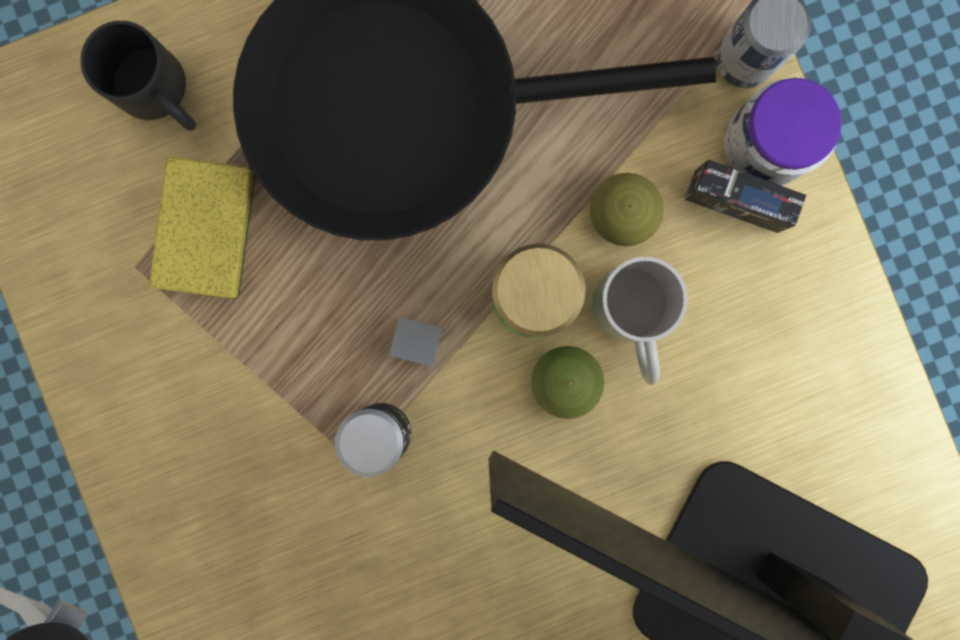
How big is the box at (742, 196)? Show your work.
Actual size ≈ 9.4 cm
Endpoints: (692, 178), (798, 216)
Size in pixels = √((798 − 692)² + (216 − 178)²) = 113 px
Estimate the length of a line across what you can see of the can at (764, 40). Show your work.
Actual size ≈ 4.9 cm
Endpoints: (740, 16), (784, 61)
Size in pixels = √((784 − 740)² + (61 − 16)²) = 63 px
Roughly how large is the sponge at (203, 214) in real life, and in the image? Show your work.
Actual size ≈ 11.3 cm
Endpoints: (193, 293), (211, 162)
Size in pixels = √((211 − 193)² + (293 − 162)²) = 132 px
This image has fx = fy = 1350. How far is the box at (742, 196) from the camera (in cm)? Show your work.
Distance from the camera = focal length × actual size ÷ size in pixels = 1350 × 9.4 ÷ 113 = 112.3 cm
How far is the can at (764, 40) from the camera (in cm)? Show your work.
Distance from the camera = focal length × actual size ÷ size in pixels = 1350 × 4.9 ÷ 63 = 105.0 cm
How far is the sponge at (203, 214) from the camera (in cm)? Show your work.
Distance from the camera = focal length × actual size ÷ size in pixels = 1350 × 11.3 ÷ 132 = 115.6 cm
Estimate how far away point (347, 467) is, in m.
1.048
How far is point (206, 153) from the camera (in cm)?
118.9
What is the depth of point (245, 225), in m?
1.169
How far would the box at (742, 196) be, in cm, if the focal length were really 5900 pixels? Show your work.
Distance from the camera = focal length × actual size ÷ size in pixels = 5900 × 9.4 ÷ 113 = 490.8 cm
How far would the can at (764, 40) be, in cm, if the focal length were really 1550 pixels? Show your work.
Distance from the camera = focal length × actual size ÷ size in pixels = 1550 × 4.9 ÷ 63 = 120.6 cm
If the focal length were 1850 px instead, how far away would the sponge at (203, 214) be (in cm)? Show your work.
Distance from the camera = focal length × actual size ÷ size in pixels = 1850 × 11.3 ÷ 132 = 158.4 cm
